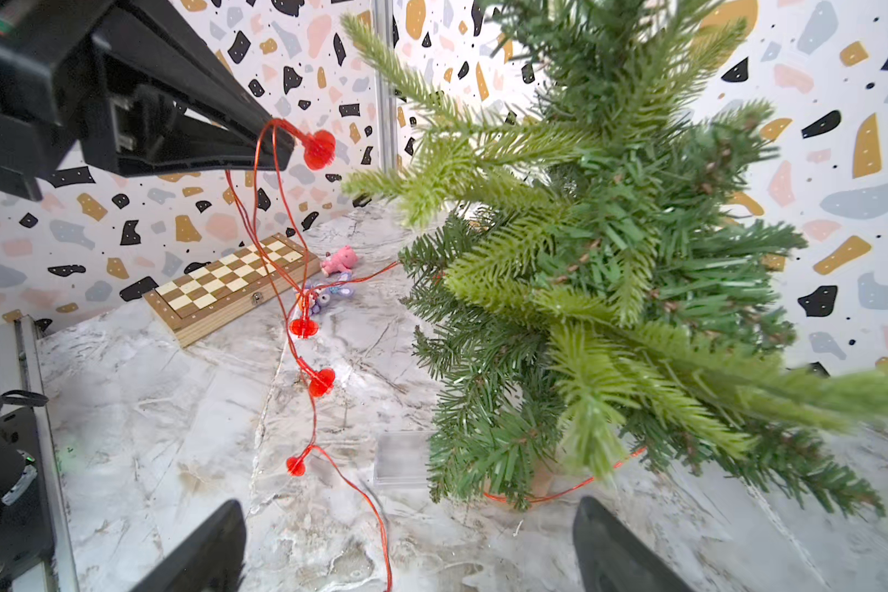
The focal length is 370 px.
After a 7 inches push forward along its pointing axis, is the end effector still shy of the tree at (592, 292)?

no

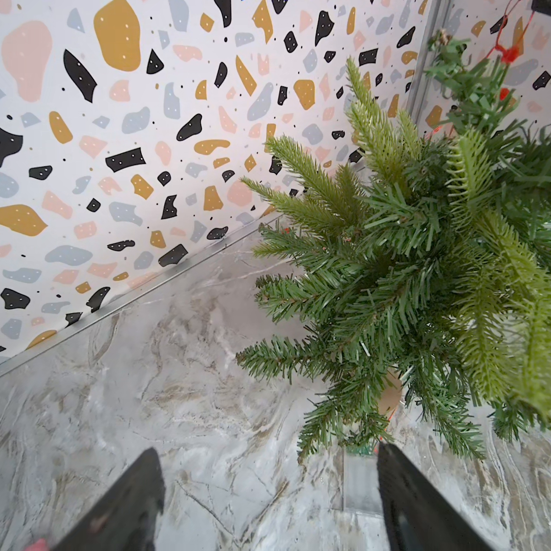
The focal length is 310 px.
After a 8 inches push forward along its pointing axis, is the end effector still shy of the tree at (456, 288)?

no

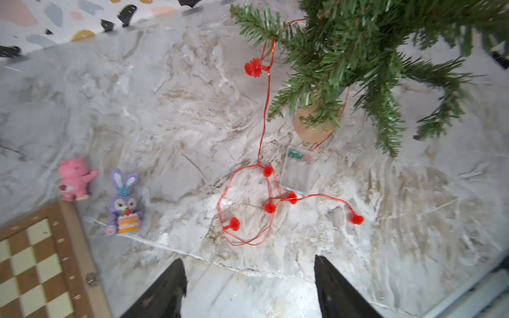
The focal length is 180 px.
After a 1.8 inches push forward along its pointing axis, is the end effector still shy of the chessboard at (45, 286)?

yes

